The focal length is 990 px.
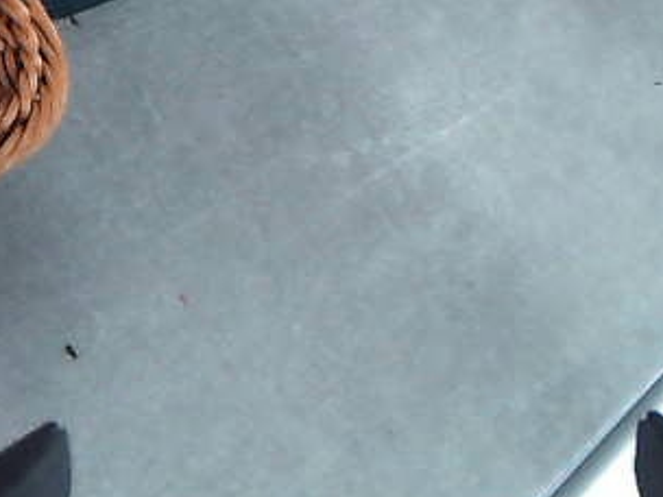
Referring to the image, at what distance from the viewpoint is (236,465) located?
351 millimetres

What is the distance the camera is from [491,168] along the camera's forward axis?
0.435 metres

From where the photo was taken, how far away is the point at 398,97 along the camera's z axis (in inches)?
16.66

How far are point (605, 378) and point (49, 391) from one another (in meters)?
0.235

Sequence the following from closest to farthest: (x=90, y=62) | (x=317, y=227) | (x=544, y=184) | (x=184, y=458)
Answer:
1. (x=184, y=458)
2. (x=90, y=62)
3. (x=317, y=227)
4. (x=544, y=184)

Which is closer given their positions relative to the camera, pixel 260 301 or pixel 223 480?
pixel 223 480

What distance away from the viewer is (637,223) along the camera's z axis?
1.525 ft

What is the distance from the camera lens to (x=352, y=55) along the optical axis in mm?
418

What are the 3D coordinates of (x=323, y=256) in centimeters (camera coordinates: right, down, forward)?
(-0.3, 0.3, 38.7)

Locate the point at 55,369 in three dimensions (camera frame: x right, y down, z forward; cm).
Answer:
(-9.1, 4.0, 33.2)

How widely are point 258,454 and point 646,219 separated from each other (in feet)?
0.743

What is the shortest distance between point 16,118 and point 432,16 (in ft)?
0.721

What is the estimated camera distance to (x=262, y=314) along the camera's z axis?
36.9 cm

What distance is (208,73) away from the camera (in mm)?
386

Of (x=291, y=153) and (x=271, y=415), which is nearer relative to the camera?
(x=271, y=415)

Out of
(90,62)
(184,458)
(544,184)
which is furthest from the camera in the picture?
(544,184)

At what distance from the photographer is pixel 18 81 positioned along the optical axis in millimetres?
289

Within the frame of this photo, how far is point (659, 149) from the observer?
48.5cm

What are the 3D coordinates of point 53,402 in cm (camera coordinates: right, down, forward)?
(-9.1, 5.0, 32.9)

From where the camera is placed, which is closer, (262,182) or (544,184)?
(262,182)

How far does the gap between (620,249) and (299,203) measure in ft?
0.531

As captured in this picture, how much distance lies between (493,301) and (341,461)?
0.098m

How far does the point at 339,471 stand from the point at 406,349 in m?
0.056
